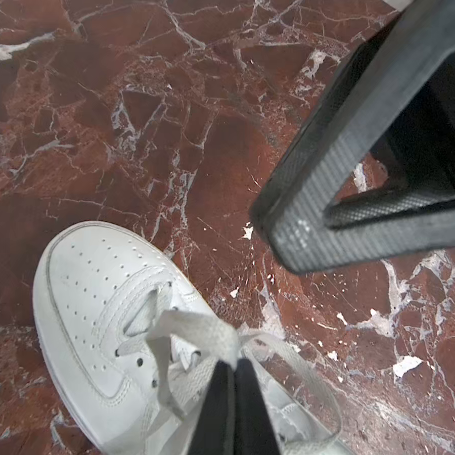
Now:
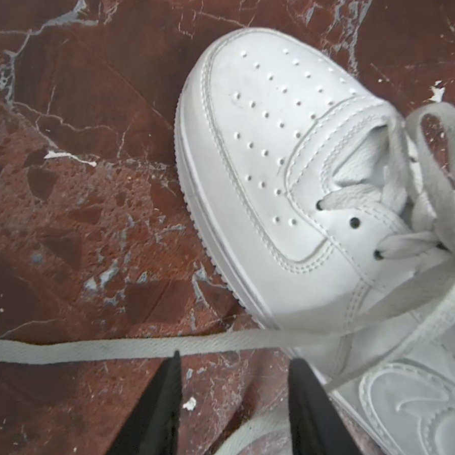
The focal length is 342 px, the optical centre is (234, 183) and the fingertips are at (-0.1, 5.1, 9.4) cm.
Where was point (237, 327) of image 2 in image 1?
out of view
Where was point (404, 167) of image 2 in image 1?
[162, 319]
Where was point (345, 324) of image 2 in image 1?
[141, 441]
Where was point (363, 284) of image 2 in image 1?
[148, 408]
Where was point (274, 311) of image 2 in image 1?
[103, 441]
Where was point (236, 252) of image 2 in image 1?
[73, 396]
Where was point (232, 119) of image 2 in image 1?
[63, 294]
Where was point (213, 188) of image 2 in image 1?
[54, 347]
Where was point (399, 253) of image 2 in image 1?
[165, 380]
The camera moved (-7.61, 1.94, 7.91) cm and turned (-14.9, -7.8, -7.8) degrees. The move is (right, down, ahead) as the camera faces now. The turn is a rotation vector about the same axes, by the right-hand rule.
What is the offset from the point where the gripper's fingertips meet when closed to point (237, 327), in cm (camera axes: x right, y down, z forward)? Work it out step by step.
Same point in image 1: out of view, so can't triangulate
Depth by eye ~ 17.5 cm
Right of the camera ~ 0.2 cm
Down from the camera ~ 6.9 cm
Offset = (right, down, depth) - fingertips = (0.2, 6.9, 17.5) - (-0.1, 5.1, 9.4) = (0.3, 1.8, 8.1) cm
Between the fingers? no
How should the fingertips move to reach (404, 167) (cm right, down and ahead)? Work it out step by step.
Same point in image 1: (162, 319)
Lens distortion: small
Corrected for the turn = (162, 319) rotated by (14.9, 7.8, 7.8) degrees = (202, 215)
Parallax in x = 202 - 404 = -202 px
Pixels from centre = 202 - 234 = -32 px
Depth = (focal length * move right - pixels from centre * move ahead) / parallax = (342 * (-7.61) - (-32) * 7.91) / (-202) = (-2602.62 - (-253.12)) / (-202) = -2349.5 / (-202) = 11.6 cm
Right of the camera = (x - centre x) * depth / focal length = (404 - 234) * 11.6 / 342 = 5.8 cm
Down from the camera = (y - centre y) * depth / focal length = (167 - 183) * 11.6 / 342 = -0.5 cm
Offset = (right, down, depth) - fingertips = (5.8, -0.5, 11.6) - (-0.1, 5.1, 9.4) = (5.9, -5.6, 2.2) cm
Between the fingers? no
